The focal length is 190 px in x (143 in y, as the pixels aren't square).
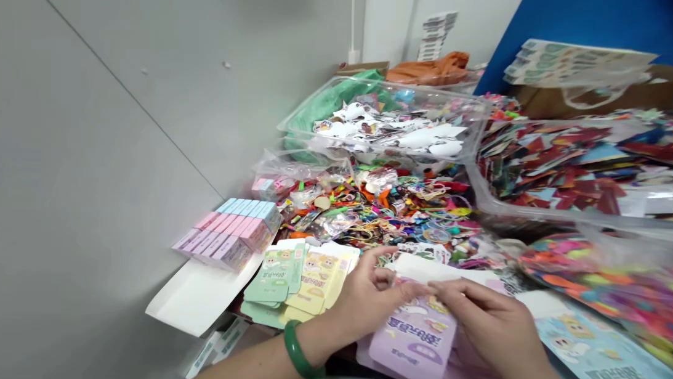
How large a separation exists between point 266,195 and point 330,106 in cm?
43.3

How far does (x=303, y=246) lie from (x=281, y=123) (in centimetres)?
42.8

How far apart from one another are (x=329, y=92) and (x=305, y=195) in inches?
16.87

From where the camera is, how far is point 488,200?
1.271 feet

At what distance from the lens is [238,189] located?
0.517 m

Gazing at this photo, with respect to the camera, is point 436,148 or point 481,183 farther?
point 436,148

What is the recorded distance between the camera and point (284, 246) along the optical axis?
0.383m

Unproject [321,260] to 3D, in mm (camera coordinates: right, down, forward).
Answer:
(-30, 175, 348)

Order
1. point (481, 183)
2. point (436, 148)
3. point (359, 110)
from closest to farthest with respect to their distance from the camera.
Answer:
point (481, 183) < point (436, 148) < point (359, 110)

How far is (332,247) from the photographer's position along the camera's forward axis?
1.231 feet

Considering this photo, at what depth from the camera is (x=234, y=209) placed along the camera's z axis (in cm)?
42.8

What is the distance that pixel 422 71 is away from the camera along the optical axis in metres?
1.420

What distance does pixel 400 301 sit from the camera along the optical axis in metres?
0.212

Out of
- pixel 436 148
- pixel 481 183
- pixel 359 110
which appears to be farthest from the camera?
pixel 359 110

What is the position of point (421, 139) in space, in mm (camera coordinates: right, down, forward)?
(192, -155, 519)

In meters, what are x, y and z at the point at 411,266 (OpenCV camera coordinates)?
(0.087, 0.126, 0.250)

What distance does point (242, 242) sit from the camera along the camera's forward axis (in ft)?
1.190

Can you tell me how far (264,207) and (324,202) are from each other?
5.66 inches

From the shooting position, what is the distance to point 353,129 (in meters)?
0.603

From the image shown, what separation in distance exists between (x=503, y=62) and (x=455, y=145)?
33.41 inches

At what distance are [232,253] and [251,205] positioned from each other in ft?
0.496

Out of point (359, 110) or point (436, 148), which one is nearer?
point (436, 148)
